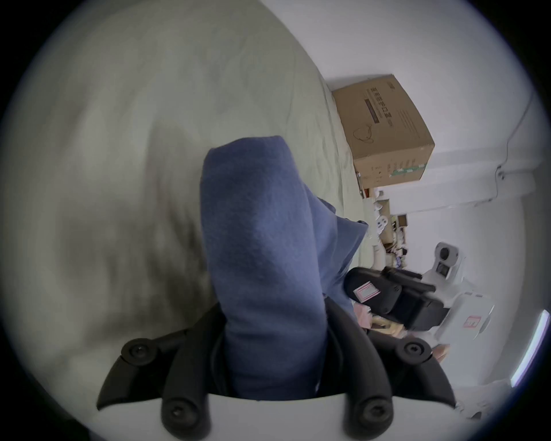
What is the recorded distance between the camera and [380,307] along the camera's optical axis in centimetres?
12.3

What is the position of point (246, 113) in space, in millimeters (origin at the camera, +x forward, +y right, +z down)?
(121, -26, -94)

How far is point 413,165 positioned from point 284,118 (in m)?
1.008

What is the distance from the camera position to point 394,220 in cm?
263.8

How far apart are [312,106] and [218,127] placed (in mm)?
303

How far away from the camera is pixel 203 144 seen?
0.087 metres

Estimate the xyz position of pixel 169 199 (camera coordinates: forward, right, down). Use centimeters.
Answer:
(6.9, -5.2, -1.0)

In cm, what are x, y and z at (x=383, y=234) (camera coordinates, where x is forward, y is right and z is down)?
(158.5, 122.1, 15.5)

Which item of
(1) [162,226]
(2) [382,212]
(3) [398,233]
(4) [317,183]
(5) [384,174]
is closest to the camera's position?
(1) [162,226]

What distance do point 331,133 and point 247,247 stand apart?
46.4 cm

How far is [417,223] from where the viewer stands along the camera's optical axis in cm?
235.6

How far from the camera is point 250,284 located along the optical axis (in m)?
0.054

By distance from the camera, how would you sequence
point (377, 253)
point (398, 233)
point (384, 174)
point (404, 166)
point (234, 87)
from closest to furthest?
1. point (234, 87)
2. point (404, 166)
3. point (384, 174)
4. point (377, 253)
5. point (398, 233)

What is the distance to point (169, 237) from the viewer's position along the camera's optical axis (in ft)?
0.221

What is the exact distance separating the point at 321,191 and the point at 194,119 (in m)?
0.204

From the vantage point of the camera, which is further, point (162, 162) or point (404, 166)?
point (404, 166)

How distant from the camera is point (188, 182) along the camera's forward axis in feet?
0.256

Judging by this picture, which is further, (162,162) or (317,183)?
(317,183)

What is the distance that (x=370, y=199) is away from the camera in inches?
33.49

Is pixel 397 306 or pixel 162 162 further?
pixel 397 306

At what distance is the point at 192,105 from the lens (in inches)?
3.09

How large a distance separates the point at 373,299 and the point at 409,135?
0.914 metres
